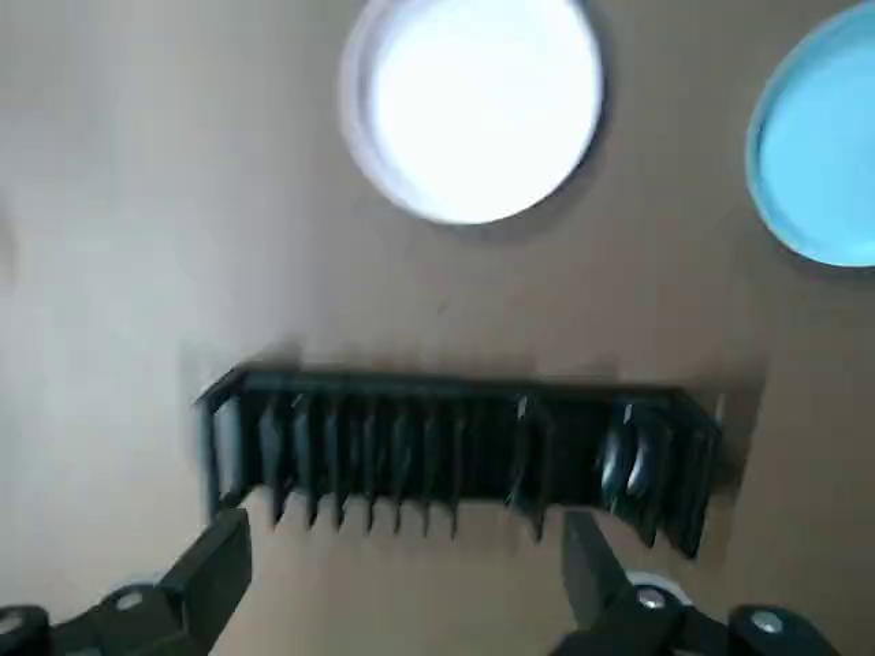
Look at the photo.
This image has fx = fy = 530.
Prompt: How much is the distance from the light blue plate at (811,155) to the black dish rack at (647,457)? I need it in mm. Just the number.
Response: 268

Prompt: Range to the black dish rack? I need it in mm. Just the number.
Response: 441

